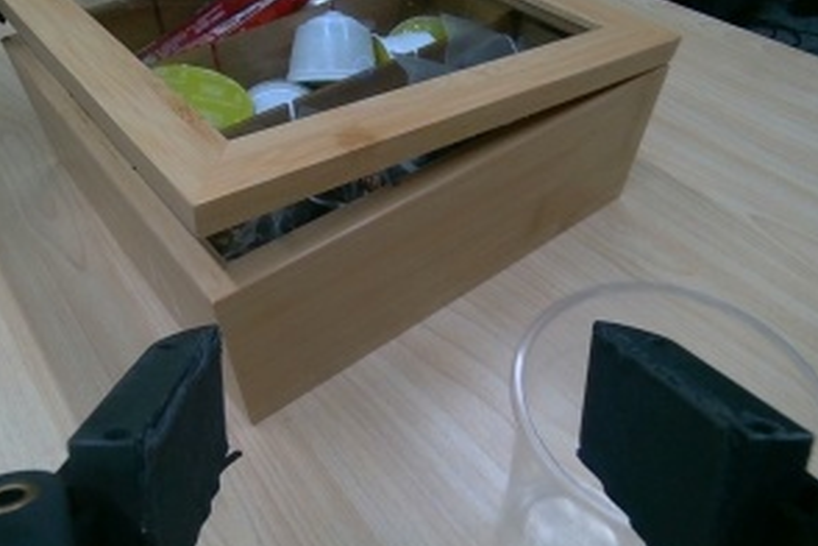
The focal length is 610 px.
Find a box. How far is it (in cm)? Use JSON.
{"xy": [532, 121], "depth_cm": 23.9}
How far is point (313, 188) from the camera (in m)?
0.180
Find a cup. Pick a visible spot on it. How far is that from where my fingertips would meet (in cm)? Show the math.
Where the fingertips would meet: at (400, 355), depth ≈ 11.2 cm
Cup: at (335, 40), depth ≈ 29.1 cm
Forward = object depth − fingertip depth = 29.1 − 11.2 = 17.9 cm
Right of the fingertips ≈ -1.7 cm
Down from the fingertips ≈ -14.1 cm
Total distance = √(forward² + right² + down²) = √(17.9² + (-1.7)² + (-14.1)²) = 22.8 cm
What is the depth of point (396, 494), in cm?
22.0
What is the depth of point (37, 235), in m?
0.317
